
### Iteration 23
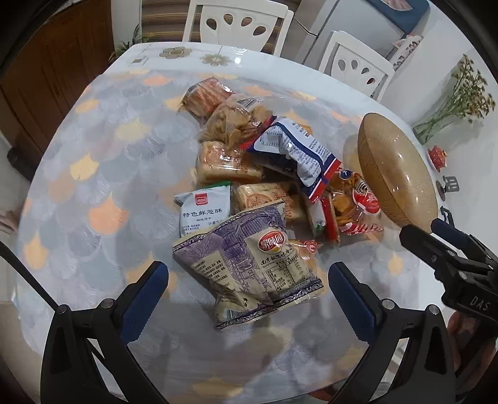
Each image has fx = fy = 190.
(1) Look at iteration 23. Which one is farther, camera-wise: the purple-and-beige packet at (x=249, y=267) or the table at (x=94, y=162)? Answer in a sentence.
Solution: The more distant is the table.
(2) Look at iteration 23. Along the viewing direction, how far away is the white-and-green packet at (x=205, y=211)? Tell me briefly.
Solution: About 19.4 cm.

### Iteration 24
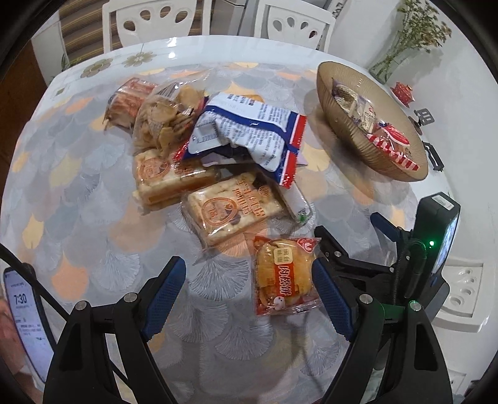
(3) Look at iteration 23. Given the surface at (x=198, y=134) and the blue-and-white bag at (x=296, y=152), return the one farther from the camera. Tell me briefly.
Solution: Farther: the surface at (x=198, y=134)
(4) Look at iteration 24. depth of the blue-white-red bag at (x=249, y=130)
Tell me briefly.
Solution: Looks like 14.4 cm.
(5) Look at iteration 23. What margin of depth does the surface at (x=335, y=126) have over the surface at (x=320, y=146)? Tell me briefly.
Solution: Something like 12.2 cm.
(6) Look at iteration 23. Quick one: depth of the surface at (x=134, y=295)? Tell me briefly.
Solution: About 6.9 cm from the camera.
